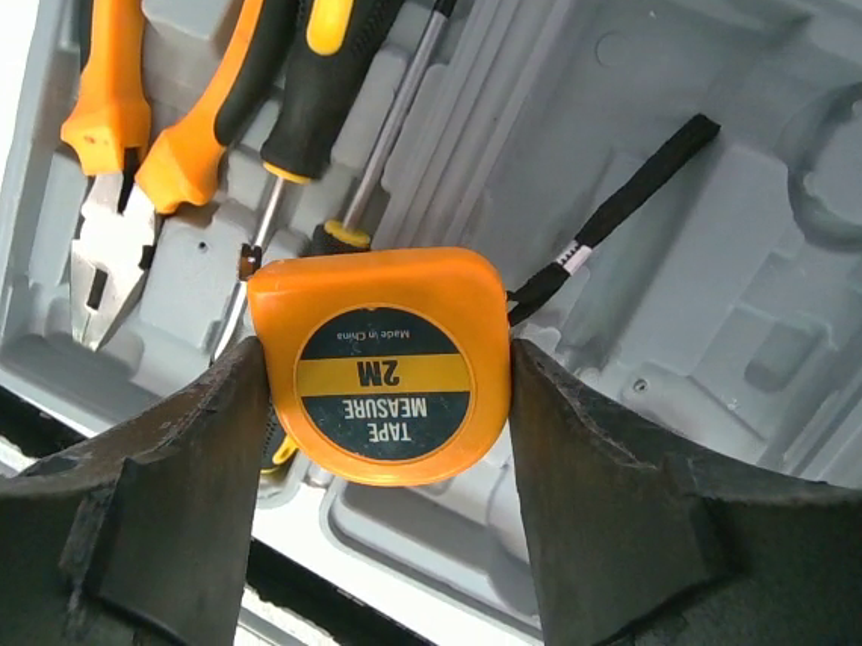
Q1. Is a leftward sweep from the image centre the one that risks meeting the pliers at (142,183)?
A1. yes

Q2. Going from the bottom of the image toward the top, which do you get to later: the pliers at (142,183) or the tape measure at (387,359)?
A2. the pliers

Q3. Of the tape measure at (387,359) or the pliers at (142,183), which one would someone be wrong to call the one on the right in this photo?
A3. the pliers

